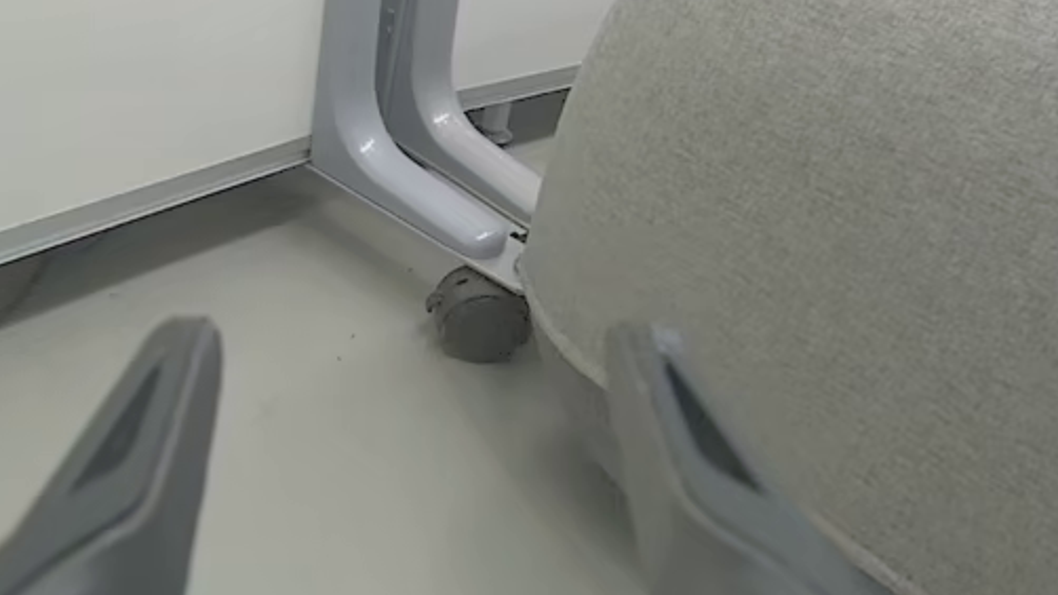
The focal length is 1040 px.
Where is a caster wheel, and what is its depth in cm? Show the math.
Pixel: (479, 317)
Endpoints: (430, 293), (519, 346)
Size in pixels = sqrt((519 - 430)^2 + (346 - 293)^2) = 104 px
Real size: about 6.5 cm
Depth = focal length * real size / size in pixels = 1040 * 6.5 / 104 = 65.0 cm
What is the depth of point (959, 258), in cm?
33.7
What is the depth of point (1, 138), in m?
0.522
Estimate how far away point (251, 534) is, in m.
0.514
